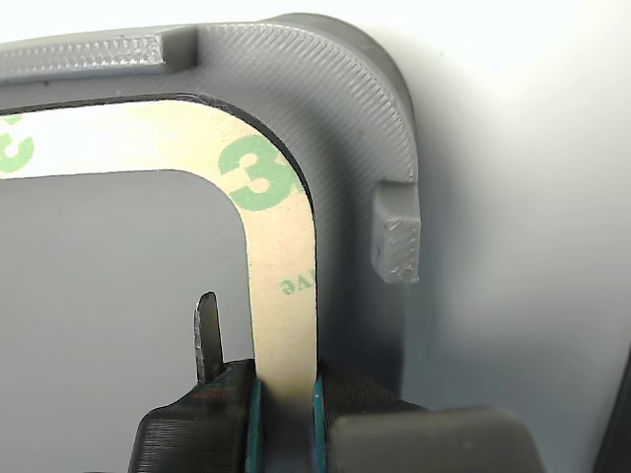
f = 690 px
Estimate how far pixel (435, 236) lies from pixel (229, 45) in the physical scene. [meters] Estimated: 0.093 meters.
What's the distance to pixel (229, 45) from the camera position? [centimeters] Estimated at 12.3 centimeters.
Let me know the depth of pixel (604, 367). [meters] Close to 0.205 meters.
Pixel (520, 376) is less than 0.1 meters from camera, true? Nope
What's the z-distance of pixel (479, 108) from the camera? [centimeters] The depth is 17.7 centimeters.
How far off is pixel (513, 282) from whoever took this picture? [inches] Depth: 7.7 inches.
